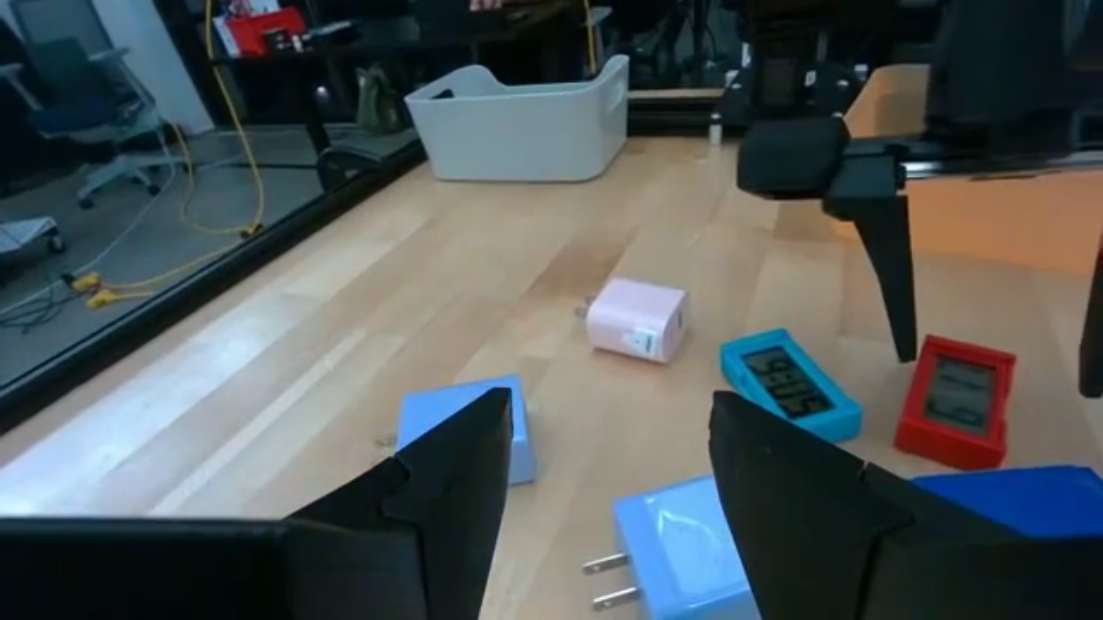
Measure how far the pink adapter @ [638, 322] and the light blue plug adapter @ [679, 550] are from each other.
(1) 36 millimeters (2) 129 millimeters (3) 19 millimeters (4) 68 millimeters
2
How far back from the lens is the pink adapter @ [638, 322]?
(1) 140 millimeters (2) 286 millimeters
2
Width across the pink adapter @ [638, 322], please.
(1) 51 millimeters (2) 24 millimeters
1
Can you tell how far the light blue plug adapter @ [679, 550] is from the camera?
(1) 39 millimeters (2) 18 millimeters (3) 179 millimeters (4) 83 millimeters
3
